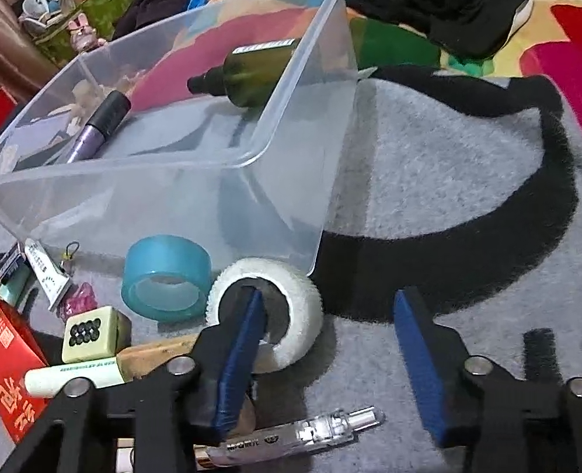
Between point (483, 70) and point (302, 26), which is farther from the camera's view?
point (483, 70)

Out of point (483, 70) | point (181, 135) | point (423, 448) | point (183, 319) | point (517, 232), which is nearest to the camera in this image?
point (423, 448)

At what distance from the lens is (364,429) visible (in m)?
0.110

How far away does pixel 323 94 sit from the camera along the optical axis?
5.65 inches

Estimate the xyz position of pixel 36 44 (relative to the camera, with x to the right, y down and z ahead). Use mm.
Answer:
(-1419, -982, 1384)

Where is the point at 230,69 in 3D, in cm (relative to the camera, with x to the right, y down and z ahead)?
(-4.0, -10.4, 20.9)

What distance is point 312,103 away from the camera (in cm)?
12.9

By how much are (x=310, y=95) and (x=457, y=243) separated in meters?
0.083

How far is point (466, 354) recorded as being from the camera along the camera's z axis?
80 mm

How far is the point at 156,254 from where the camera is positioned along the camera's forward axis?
0.132 metres

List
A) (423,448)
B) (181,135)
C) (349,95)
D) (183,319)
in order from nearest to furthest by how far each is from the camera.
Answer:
(423,448) < (183,319) < (349,95) < (181,135)

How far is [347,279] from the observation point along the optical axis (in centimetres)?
14.4

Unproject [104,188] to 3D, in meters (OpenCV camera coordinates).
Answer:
(-0.072, -0.017, 0.125)

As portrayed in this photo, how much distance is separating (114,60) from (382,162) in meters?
0.245

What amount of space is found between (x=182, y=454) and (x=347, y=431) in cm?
6.9

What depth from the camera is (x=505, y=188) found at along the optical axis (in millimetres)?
138

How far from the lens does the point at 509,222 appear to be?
0.130 meters

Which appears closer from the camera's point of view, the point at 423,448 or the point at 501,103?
the point at 423,448

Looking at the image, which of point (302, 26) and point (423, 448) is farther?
point (302, 26)

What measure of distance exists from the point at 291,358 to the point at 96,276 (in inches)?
5.46

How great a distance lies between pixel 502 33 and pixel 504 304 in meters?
0.430

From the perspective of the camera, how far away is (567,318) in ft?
0.336

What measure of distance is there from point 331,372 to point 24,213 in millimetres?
201
